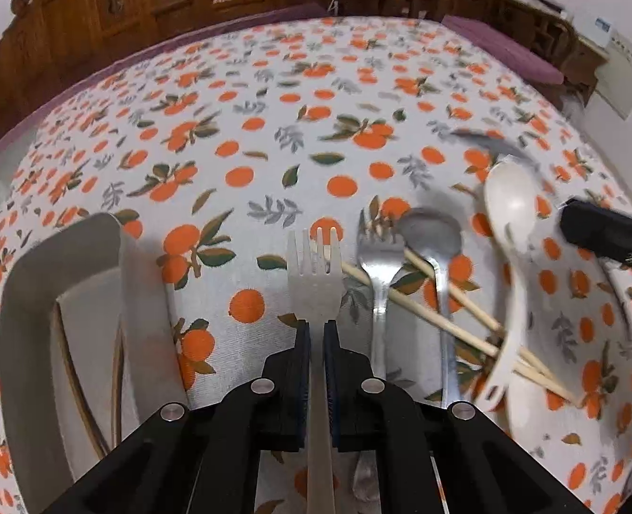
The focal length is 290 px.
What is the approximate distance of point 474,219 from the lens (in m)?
0.189

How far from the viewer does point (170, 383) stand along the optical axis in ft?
0.411

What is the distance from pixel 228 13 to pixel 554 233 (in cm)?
115.6

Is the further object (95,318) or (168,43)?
(168,43)

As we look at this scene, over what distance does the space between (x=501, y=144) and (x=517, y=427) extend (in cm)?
24.9

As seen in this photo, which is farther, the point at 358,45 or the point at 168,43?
the point at 168,43

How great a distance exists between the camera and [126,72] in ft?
1.200

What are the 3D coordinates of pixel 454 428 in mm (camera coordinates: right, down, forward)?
(36, 44, 59)

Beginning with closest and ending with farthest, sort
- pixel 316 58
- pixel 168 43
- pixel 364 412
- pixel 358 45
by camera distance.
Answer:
pixel 364 412 → pixel 316 58 → pixel 358 45 → pixel 168 43

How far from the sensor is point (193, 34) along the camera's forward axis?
2.374ft

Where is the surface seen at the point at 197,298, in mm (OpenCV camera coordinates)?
(-72, 25, 166)

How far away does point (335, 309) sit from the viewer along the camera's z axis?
13.5 centimetres

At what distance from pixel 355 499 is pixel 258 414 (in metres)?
0.097

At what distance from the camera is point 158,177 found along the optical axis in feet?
0.713

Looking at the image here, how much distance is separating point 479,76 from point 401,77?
0.142 m

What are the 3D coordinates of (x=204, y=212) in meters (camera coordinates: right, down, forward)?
(-0.080, -0.032, 0.196)

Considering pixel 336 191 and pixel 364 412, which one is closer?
pixel 364 412

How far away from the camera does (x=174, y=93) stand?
29.2cm

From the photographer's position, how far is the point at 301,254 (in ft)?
0.501

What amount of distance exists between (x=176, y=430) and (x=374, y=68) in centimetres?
38.4

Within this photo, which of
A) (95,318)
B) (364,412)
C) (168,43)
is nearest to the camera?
(364,412)

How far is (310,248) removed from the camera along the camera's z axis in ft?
0.487

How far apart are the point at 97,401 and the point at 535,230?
33.8 centimetres
